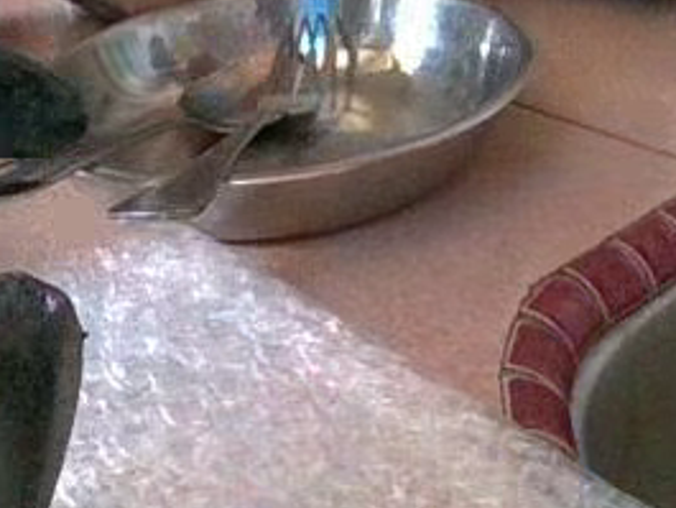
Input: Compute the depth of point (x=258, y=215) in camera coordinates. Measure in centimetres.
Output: Estimated at 27.9 centimetres.
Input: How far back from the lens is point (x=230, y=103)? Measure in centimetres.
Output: I'd estimate 34.6 centimetres.
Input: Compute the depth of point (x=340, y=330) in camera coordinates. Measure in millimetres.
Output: I'd say 217 millimetres.
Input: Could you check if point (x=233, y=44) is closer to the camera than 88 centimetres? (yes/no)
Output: yes
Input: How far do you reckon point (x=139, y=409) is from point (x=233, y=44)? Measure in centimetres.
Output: It comes to 20.8 centimetres.
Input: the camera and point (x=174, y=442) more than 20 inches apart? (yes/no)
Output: no
